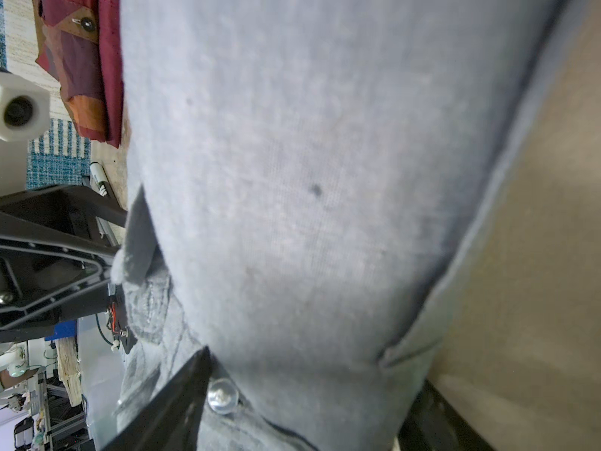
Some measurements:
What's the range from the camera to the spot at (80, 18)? Roughly 27.3 centimeters.
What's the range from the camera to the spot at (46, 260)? Roughly 17.2 centimeters.
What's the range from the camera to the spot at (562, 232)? Roughly 6.5 centimeters.
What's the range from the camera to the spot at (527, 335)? Roughly 7.2 centimeters.
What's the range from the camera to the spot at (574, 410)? Roughly 6.6 centimeters.
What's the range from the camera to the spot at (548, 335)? Roughly 6.9 centimeters.
